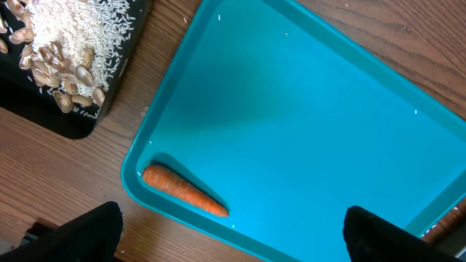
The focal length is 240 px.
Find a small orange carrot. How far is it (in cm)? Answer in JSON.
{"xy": [161, 178], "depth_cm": 28.5}
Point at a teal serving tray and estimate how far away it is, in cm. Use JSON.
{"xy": [287, 122], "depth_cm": 29.1}
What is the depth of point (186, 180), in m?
0.317
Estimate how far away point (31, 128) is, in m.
0.293
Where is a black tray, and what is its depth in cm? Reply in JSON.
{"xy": [26, 100], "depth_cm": 26.7}
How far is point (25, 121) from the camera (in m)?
0.290
